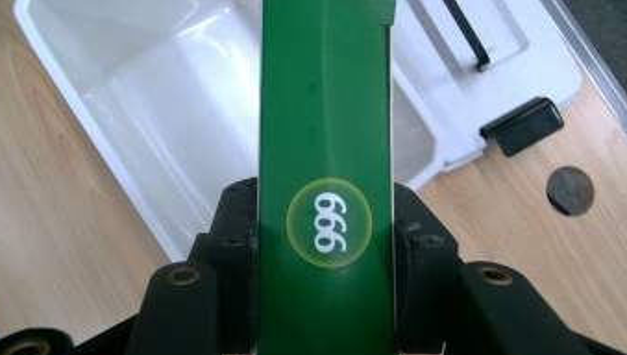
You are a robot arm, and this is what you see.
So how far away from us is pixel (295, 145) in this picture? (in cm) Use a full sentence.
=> The range from the camera to pixel (295, 145) is 8.8 cm.
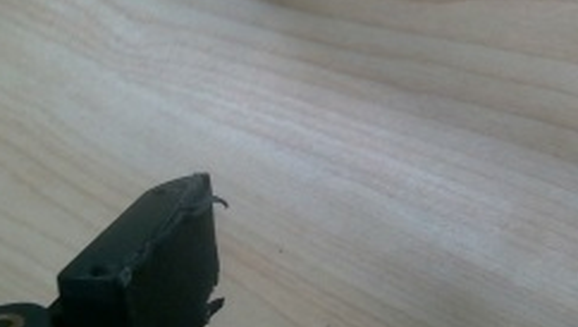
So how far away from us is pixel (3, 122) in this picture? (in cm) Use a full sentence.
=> The range from the camera to pixel (3, 122) is 16.0 cm.
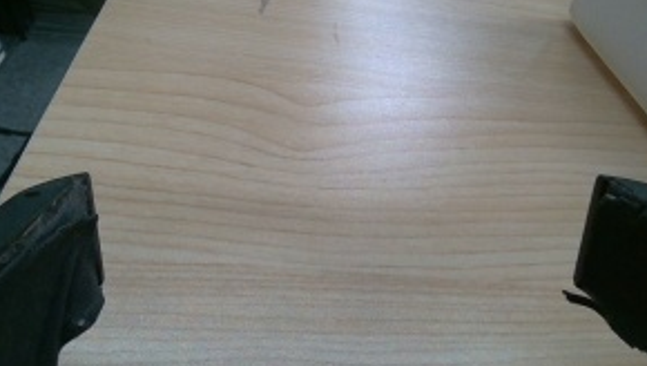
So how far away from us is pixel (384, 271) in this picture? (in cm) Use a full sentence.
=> The range from the camera to pixel (384, 271) is 14.6 cm.
